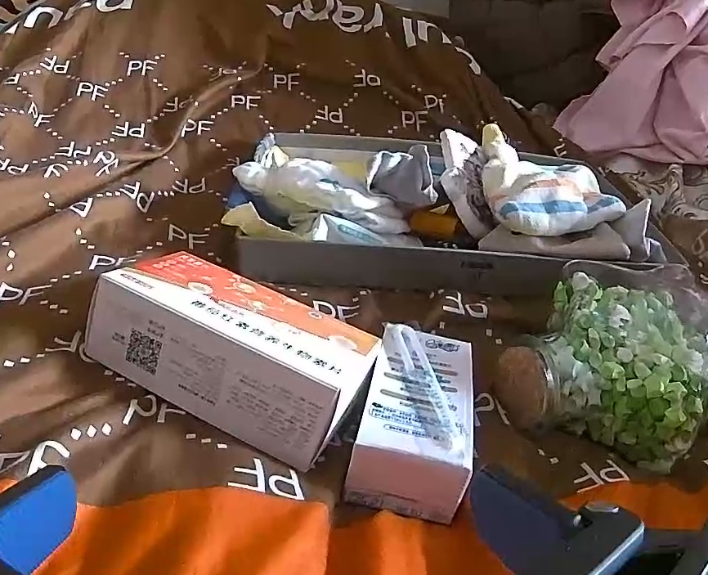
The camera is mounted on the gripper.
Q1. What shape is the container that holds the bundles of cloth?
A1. A long, shallow rectangle

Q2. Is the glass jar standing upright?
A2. No, the jar is lying on its side.

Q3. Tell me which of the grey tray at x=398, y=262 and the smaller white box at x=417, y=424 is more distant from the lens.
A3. The grey tray.

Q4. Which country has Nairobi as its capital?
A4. Kenya

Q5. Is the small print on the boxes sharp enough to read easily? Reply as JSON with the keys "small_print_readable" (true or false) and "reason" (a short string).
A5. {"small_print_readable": false, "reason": "The fine text is blurred and lacks detail."}

